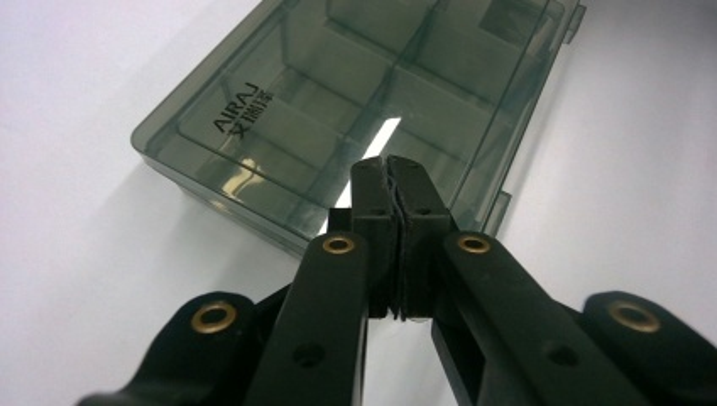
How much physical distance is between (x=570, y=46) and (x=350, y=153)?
20.4 cm

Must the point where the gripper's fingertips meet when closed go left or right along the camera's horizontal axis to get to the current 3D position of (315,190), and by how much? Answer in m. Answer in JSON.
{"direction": "left", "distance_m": 0.022}

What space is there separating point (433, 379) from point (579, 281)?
9.4cm

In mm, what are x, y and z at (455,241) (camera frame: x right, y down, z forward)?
(21, 8, 80)

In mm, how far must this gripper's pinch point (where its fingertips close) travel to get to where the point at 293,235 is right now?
46

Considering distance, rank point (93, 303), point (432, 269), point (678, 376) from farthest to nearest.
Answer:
point (93, 303)
point (432, 269)
point (678, 376)

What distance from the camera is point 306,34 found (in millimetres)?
189

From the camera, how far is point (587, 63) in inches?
9.99

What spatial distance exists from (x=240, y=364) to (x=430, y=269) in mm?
47

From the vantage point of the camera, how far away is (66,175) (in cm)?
17.9

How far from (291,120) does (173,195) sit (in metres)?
0.074

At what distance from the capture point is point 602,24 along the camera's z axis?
27.1cm

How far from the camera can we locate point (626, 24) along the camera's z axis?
27.4 centimetres

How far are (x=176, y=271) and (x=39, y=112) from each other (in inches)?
4.52

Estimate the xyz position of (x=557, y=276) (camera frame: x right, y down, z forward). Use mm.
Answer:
(104, 38, 192)

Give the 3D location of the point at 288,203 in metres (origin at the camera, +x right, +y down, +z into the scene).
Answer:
(-0.027, 0.000, 0.142)

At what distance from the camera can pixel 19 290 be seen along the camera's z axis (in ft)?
0.516

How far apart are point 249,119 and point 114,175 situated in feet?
0.270

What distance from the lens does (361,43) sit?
19.2 cm

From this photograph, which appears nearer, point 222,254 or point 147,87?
point 222,254

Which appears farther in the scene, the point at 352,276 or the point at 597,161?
the point at 597,161

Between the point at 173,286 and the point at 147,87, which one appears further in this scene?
the point at 147,87

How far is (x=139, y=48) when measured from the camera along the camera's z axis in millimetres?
211

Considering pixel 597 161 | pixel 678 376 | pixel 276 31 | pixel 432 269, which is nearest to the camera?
pixel 678 376

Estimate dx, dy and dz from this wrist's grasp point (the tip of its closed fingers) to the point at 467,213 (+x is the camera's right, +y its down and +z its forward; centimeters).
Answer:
(4.1, 0.9, 4.6)

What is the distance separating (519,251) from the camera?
7.66 inches

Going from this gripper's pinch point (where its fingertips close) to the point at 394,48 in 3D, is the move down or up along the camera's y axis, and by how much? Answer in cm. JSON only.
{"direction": "up", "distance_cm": 7.7}
